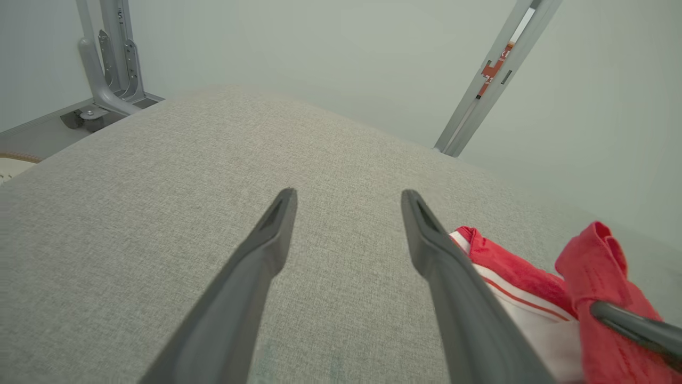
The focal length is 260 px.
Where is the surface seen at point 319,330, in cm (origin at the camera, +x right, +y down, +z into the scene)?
(-1.4, 10.5, 18.1)

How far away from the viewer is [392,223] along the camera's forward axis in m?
0.272

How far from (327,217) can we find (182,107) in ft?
0.884

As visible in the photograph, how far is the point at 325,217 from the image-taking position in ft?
0.833

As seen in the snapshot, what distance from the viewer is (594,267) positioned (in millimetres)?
153

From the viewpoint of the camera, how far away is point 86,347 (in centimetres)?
14.2

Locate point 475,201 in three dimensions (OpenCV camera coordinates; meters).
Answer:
(0.183, 0.026, 0.348)

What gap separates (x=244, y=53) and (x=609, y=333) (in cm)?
85.7

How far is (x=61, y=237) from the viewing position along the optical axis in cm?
18.4

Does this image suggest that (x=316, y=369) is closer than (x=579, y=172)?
Yes

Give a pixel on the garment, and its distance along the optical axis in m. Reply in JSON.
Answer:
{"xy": [511, 272], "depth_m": 0.231}

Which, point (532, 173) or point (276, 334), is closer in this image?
point (276, 334)

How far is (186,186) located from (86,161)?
0.107 metres

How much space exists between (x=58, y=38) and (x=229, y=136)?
69.4 cm

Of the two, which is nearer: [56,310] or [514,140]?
[56,310]

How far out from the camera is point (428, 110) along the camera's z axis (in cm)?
71.4

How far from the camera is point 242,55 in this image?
73.2 cm

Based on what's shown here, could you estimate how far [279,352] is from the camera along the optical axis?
0.168 metres
